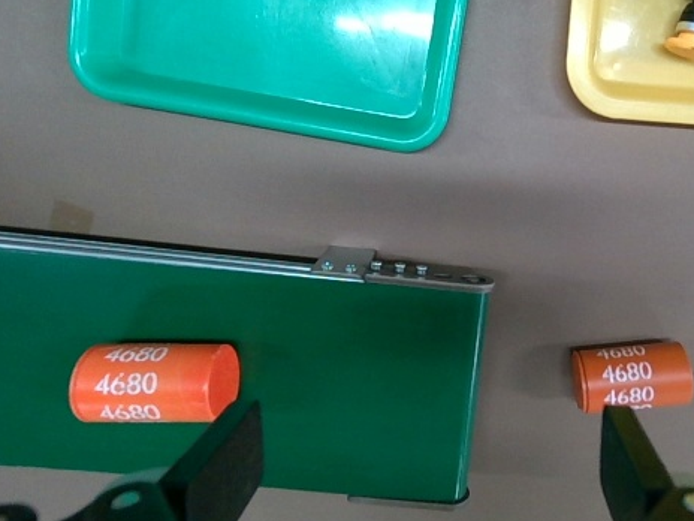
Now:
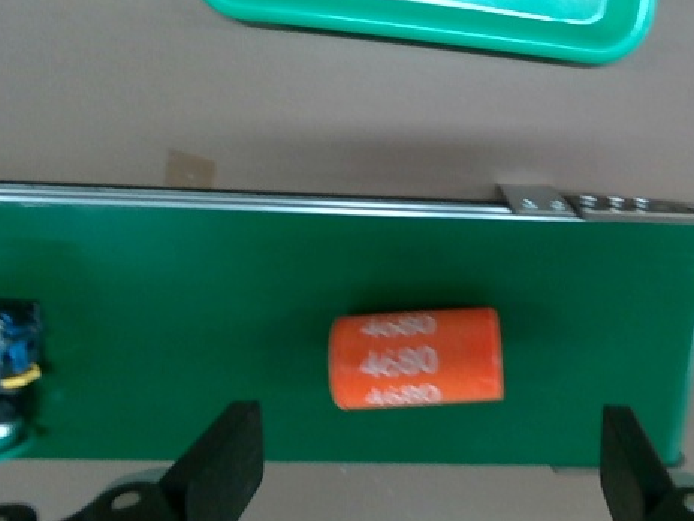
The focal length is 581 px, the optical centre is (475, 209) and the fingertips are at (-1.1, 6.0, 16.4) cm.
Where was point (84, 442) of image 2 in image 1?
out of view
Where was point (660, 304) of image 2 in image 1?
[436, 358]
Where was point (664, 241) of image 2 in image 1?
[437, 304]
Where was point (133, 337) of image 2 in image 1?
out of view
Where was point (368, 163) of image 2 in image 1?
[222, 222]
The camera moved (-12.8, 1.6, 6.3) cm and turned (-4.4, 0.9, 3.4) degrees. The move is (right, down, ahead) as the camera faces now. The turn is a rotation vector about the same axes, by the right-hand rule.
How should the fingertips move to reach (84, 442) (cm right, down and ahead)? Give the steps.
Same point in image 1: out of view, so can't triangulate
Depth ≈ 31.5 cm
Right of the camera ≈ -21.5 cm
Down from the camera ≈ 12.8 cm
From the fingertips = (right, down, depth) − fingertips = (-21.5, 12.8, 31.5) − (-1.1, 6.0, 16.4) = (-20.4, 6.8, 15.1) cm
If I closed now, would that point be between the fingertips? no
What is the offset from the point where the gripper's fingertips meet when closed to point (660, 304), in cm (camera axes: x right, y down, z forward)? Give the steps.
Same point in image 1: (436, 358)
Lens distortion: small
Corrected for the turn = (436, 358) rotated by (4.4, -0.9, -3.4) degrees = (435, 314)
Disparity in x = 435 − 660 = -225 px
Pixels from centre = 435 − 475 = -40 px
Depth = (focal length × move right − pixels from centre × move ahead) / disparity = (581 × (-12.8) − (-40) × 6.3) / (-225) = (-7436.8 − (-252)) / (-225) = -7184.8 / (-225) = 31.9 cm
Right of the camera = (x − centre x) × depth / focal length = (660 − 475) × 31.9 / 581 = 10.2 cm
Down from the camera = (y − centre y) × depth / focal length = (304 − 209) × 31.9 / 581 = 5.2 cm
From the fingertips = (right, down, depth) − fingertips = (10.2, 5.2, 31.9) − (-1.1, 6.0, 16.4) = (11.3, -0.8, 15.5) cm
If I closed now, would that point be between the fingertips? no
